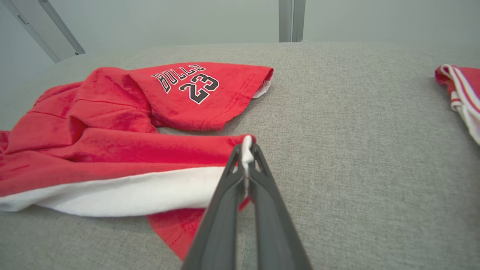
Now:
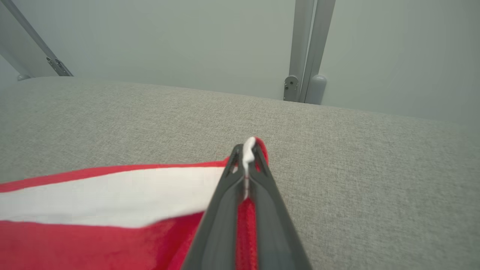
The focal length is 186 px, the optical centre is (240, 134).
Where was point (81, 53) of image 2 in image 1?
[106, 44]
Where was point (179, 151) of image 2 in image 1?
[205, 59]
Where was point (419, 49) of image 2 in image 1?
[374, 8]
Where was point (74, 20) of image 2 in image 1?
[103, 14]
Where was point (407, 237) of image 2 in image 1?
[328, 70]
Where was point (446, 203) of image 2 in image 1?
[354, 59]
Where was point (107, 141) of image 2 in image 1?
[159, 62]
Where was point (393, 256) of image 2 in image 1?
[319, 75]
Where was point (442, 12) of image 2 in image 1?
out of view
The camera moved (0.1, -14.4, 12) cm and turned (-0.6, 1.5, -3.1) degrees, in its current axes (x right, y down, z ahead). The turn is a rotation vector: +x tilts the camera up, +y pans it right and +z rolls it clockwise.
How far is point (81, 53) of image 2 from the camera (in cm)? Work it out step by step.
Same point in image 1: (106, 44)
Lens distortion: too large to triangulate
Depth ≈ 68.7 cm
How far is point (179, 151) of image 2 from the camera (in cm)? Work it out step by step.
Same point in image 1: (205, 59)
Lens distortion: small
With the camera's turn undone = (205, 59) rotated by (0.6, -1.5, 3.1) degrees = (204, 54)
Disparity in y = 54 - 151 = -97 px
Pixels from centre = 54 - 134 = -80 px
Depth = (focal length · move down - pixels from centre · move ahead) / disparity = (186 · (-14.4) - (-80) · 12) / (-97) = (-2678.4 - (-960)) / (-97) = -1718.4 / (-97) = 17.7 cm
